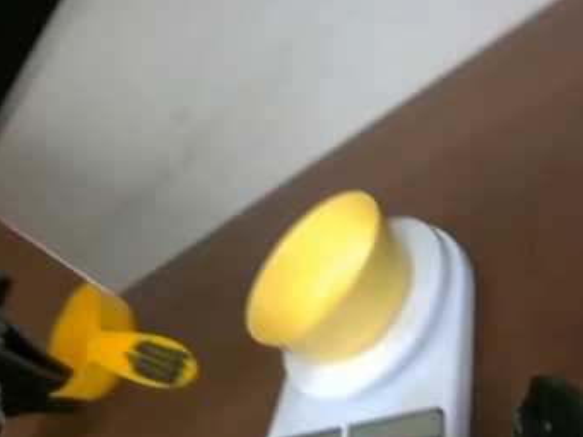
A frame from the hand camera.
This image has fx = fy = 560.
**Guess how far the surface at <380, 250> is from the lens. (Unit: cm) Answer in JSON.**
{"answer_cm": 33.0}

**Can you tell how far the surface at <327, 323> is from the camera? (Unit: cm) Answer in JSON.**
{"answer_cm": 31.8}

**the surface at <457, 79> or the surface at <101, 130> nearer to camera
Answer in JSON.**
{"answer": "surface at <457, 79>"}

**Tell me how far it is between the surface at <101, 130> and the surface at <380, 250>. (Unit: cm) Answer in JSON.**
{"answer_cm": 61.7}

**what is distance of the surface at <182, 302> to the camera
(Unit: cm) Answer in JSON.**
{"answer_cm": 79.8}

**From where this photo was taken, how far away is the surface at <182, 33>? (Unit: cm) Answer in JSON.**
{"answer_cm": 66.9}

**What's the z-distance of the surface at <259, 147> from the camera? (Unit: cm) Answer in JSON.**
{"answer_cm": 76.6}

**The surface at <327, 323> to the surface at <182, 33>, how far? (Unit: cm) Answer in JSON.**
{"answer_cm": 48.0}

